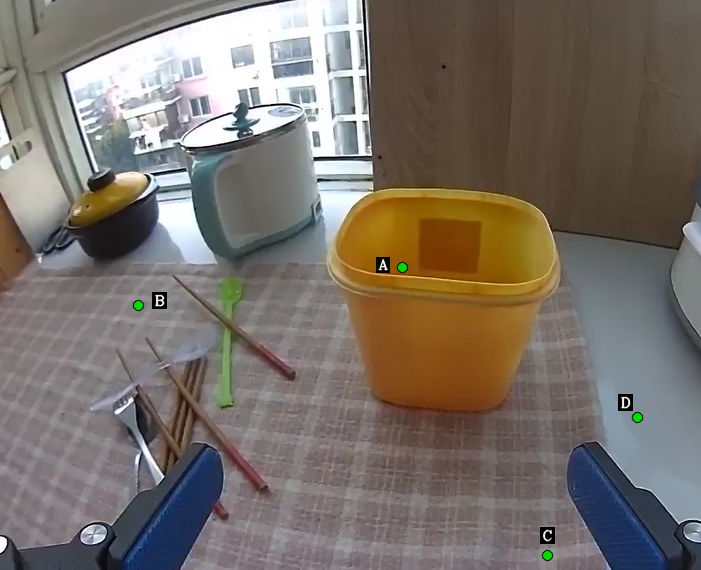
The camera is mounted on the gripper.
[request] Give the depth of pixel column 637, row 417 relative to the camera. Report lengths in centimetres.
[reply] 27.4
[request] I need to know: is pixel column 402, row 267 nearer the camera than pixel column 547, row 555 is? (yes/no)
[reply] no
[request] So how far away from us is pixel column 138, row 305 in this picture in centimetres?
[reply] 46.8
